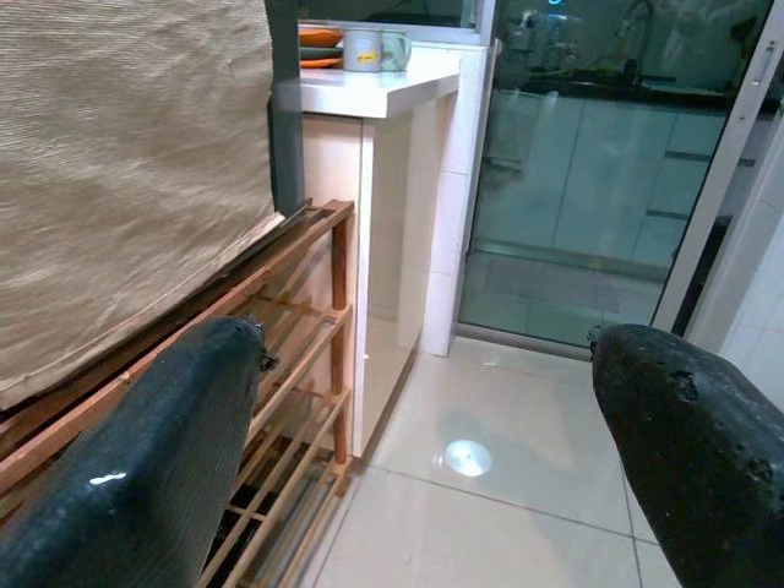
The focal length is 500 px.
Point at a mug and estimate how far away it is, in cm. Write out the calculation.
Pixel: (360, 42)
Edges: (344, 50), (381, 50)
Size in the image = 381 - 344 = 37 px
Actual size ≈ 7.3 cm
Distance from the camera = focal length × actual size / size in the image = 500 × 7.3 / 37 = 98.6 cm
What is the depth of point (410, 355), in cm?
129.0
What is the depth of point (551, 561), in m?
0.880
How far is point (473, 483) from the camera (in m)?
1.014
